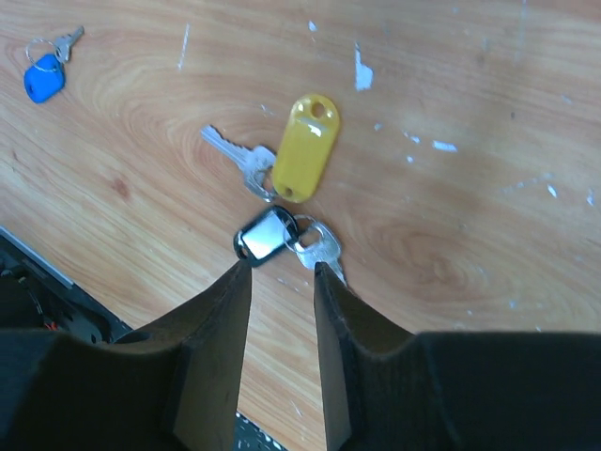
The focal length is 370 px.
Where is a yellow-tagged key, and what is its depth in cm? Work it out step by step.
Location: (314, 121)
Endpoints: (288, 200), (322, 97)
Size in the image = √((322 − 288)² + (200 − 97)²) = 108 px
Actual size ≈ 4.8 cm
Distance = focal length × actual size / size in the image = 370 × 4.8 / 108 = 16.4 cm
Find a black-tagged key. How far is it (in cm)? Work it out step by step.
Location: (264, 237)
Endpoints: (254, 219), (277, 253)
Size in the image = √((277 − 254)² + (253 − 219)²) = 41 px
Actual size ≈ 2.1 cm
Distance = focal length × actual size / size in the image = 370 × 2.1 / 41 = 19.0 cm
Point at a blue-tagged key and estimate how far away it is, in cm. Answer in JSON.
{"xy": [44, 80], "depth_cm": 23.8}
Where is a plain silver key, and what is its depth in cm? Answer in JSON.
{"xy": [63, 42], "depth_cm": 22.1}
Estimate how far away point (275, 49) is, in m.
0.16
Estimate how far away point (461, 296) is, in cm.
14.9
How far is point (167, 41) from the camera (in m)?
0.18
